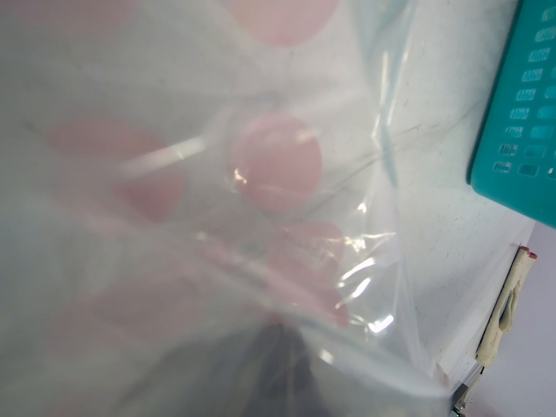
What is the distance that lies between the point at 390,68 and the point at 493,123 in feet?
0.393

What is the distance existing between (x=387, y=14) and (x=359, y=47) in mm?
18

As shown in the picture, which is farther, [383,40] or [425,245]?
[425,245]

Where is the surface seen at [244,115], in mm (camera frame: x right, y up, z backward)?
(-9, 23, -62)

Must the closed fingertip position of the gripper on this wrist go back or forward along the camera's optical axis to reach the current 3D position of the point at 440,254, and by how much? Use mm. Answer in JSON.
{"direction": "forward", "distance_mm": 80}

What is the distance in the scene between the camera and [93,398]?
63 mm

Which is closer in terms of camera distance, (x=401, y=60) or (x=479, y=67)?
(x=401, y=60)

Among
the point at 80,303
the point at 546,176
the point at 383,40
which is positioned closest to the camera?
the point at 80,303

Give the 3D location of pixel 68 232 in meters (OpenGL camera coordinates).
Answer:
(-0.043, -0.005, -0.051)

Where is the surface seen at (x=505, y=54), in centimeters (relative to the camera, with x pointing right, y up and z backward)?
(15.1, 9.6, -14.6)

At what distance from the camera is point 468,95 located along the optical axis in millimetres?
132

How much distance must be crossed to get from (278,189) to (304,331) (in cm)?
6.2

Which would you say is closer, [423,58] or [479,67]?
[423,58]

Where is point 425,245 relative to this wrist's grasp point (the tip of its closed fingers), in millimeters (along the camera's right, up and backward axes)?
(95, 26, -58)

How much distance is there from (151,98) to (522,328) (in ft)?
2.684

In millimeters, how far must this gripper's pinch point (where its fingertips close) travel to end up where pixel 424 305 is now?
145

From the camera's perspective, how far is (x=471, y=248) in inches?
8.60

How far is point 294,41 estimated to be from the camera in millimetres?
65

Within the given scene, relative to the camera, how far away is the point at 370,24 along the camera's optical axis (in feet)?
0.252

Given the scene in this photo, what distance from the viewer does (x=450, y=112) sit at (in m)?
0.126

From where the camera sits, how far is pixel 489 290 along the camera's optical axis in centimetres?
34.5

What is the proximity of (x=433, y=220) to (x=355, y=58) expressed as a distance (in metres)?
0.121

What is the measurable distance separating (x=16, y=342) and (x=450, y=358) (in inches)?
16.78

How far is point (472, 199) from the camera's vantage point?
0.601 ft

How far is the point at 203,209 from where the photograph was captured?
0.063 m

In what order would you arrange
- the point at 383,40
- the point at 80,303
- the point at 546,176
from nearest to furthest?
1. the point at 80,303
2. the point at 383,40
3. the point at 546,176

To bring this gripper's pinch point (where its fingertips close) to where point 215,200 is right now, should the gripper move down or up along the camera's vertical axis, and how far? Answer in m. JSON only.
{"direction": "up", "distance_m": 0.052}
